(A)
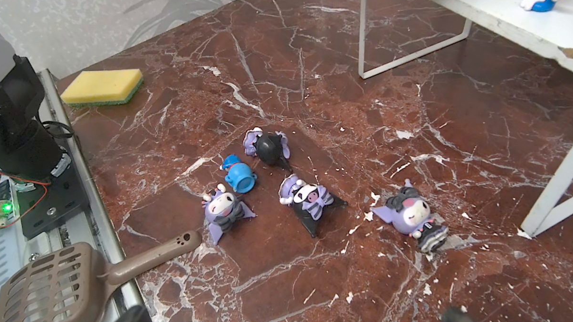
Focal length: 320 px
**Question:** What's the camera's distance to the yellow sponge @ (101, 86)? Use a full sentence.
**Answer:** The estimated depth of the yellow sponge @ (101, 86) from the camera is 21.3 inches.

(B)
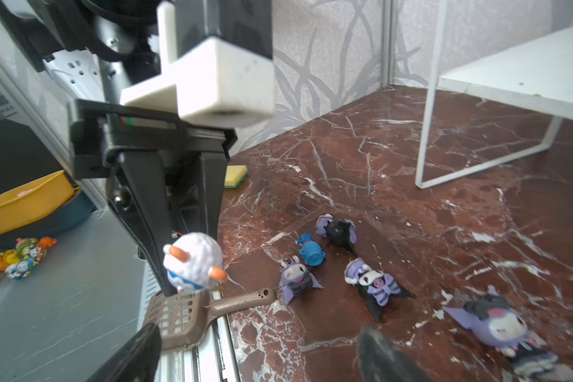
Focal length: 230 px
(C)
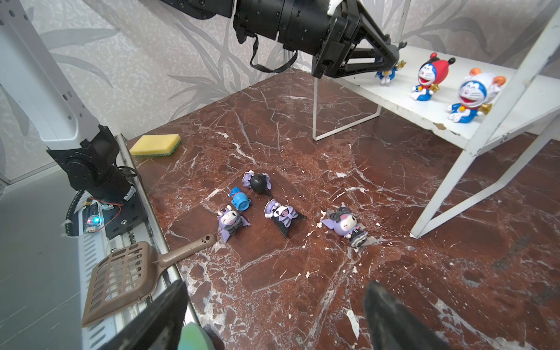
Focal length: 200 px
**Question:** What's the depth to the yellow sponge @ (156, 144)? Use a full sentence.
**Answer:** The camera sees the yellow sponge @ (156, 144) at a depth of 21.2 inches.

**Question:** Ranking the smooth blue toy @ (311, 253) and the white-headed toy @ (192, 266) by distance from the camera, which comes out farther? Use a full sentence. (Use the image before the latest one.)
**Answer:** Comparing how far the smooth blue toy @ (311, 253) and the white-headed toy @ (192, 266) are from the camera, the farther is the smooth blue toy.

